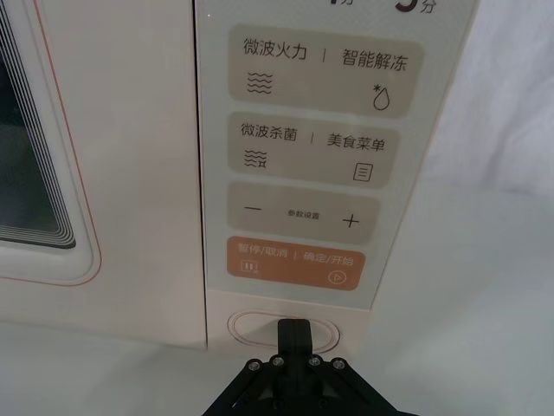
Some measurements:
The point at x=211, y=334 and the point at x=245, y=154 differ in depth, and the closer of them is the point at x=245, y=154.
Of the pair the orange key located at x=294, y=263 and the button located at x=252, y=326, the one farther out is the button.
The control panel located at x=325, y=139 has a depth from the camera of 11.6 centimetres.
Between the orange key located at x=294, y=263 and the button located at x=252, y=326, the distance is 5.0 centimetres.
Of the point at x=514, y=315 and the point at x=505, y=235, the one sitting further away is the point at x=505, y=235.
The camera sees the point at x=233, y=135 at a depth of 11.9 centimetres.
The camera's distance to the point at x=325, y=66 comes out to 10.3 centimetres.
